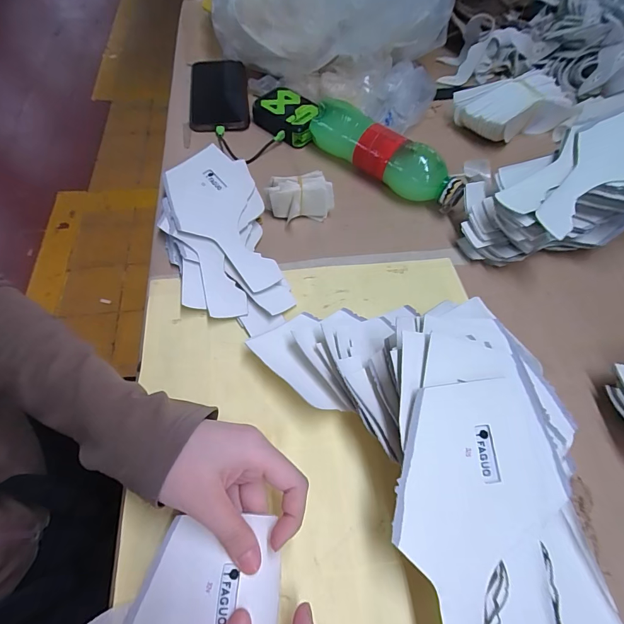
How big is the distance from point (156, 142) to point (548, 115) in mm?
1484

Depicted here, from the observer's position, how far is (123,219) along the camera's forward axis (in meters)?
1.304

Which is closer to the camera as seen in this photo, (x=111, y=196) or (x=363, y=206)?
(x=363, y=206)

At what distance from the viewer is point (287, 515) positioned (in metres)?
0.230

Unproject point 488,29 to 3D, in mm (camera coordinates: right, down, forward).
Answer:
(276, -444, 571)

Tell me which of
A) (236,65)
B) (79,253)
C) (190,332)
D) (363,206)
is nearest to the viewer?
(190,332)

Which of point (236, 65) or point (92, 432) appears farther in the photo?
point (236, 65)

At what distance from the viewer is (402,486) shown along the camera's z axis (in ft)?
0.739

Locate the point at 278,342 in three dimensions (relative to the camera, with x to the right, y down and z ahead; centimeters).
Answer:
(-2.9, 2.7, 32.4)

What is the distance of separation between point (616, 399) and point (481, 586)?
196 millimetres

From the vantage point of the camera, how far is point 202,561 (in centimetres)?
23.3

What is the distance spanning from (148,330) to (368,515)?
244mm

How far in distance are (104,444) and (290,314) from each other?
0.184 metres

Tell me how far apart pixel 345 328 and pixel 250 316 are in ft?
0.298

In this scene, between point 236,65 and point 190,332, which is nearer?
point 190,332

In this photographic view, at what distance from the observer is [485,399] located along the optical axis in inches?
9.64

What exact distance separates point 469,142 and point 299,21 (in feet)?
0.902

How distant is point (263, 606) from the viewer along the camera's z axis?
0.219m

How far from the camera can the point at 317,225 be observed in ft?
1.374

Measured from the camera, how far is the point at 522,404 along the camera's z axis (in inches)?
9.76

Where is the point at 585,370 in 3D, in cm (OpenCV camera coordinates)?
(25.3, 5.4, 33.6)

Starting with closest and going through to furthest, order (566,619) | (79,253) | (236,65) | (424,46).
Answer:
(566,619) < (424,46) < (236,65) < (79,253)

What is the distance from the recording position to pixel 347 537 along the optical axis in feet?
0.844
